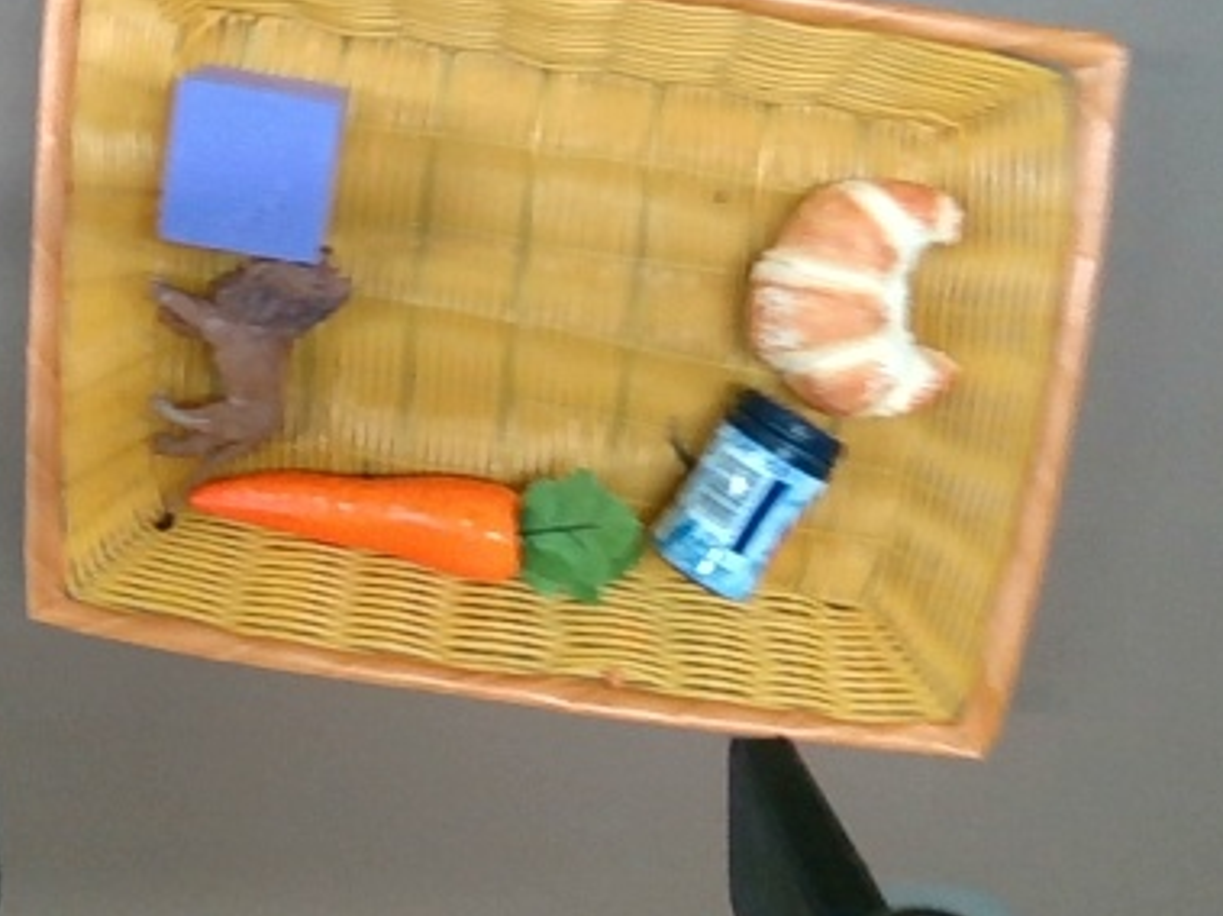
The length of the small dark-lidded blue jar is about 3.0 in.
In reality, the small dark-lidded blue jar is 1.7 in wide.
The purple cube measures 2.3 in across.
